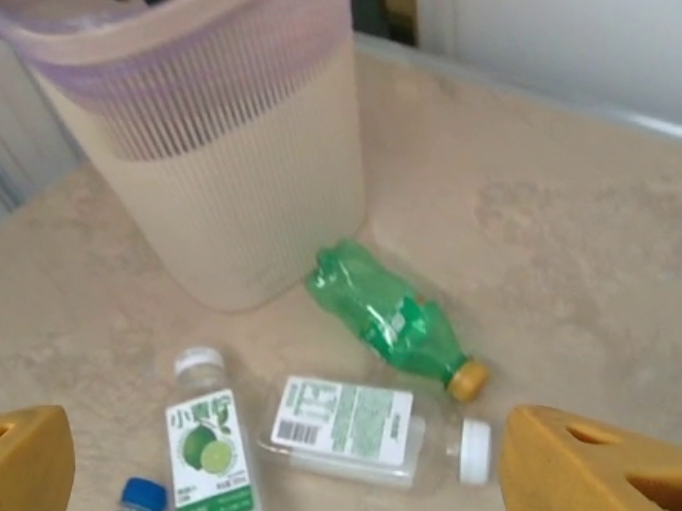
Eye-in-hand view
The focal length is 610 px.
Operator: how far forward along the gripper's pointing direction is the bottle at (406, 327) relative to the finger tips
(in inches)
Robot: About 11.7 in
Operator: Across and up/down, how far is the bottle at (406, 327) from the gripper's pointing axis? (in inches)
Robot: 3.5 in to the right / 8.0 in down
